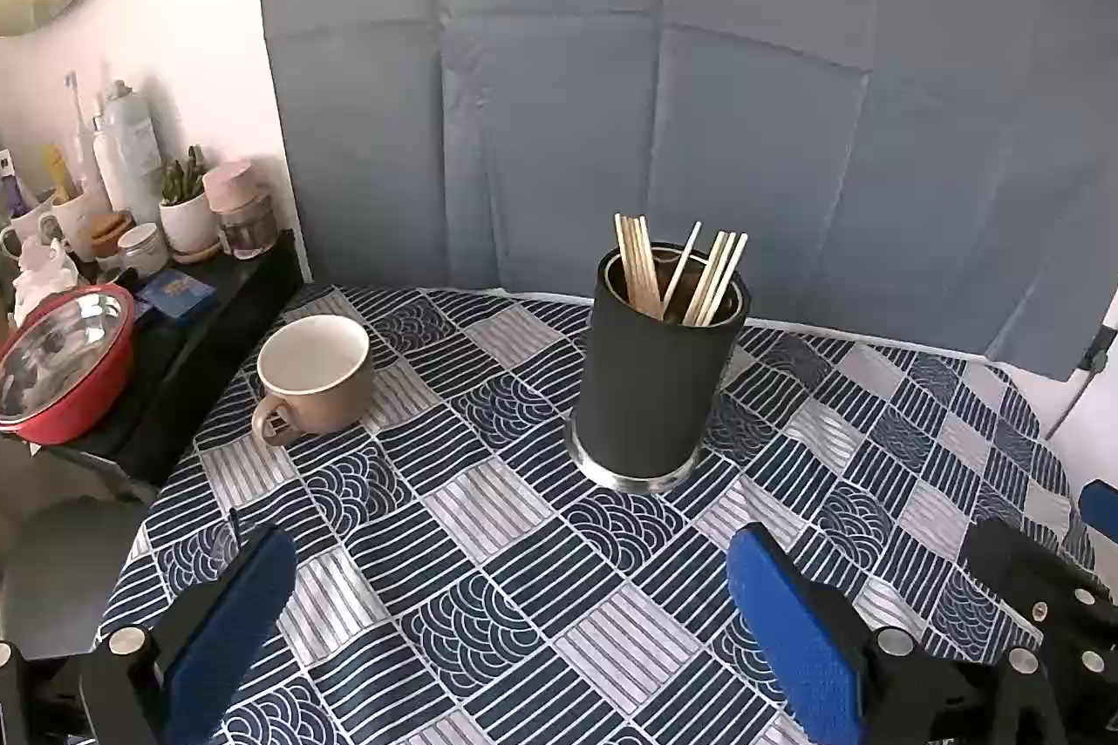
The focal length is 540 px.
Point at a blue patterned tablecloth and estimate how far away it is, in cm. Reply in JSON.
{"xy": [511, 595], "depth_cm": 35.1}
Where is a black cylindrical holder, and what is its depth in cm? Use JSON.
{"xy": [651, 382], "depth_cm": 34.6}
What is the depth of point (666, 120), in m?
0.439
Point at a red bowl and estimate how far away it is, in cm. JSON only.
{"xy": [62, 364], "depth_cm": 36.7}
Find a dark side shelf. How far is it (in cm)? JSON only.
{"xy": [162, 351], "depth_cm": 42.8}
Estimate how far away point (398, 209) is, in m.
0.550
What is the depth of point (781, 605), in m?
0.082
